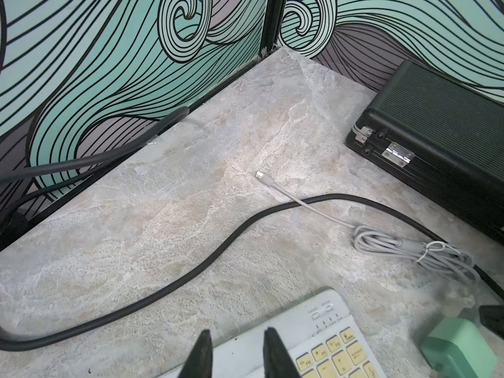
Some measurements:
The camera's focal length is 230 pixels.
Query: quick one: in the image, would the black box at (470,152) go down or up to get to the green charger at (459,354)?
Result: Down.
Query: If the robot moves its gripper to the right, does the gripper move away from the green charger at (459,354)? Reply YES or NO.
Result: NO.
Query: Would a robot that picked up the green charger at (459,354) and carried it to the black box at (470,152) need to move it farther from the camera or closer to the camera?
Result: Farther.
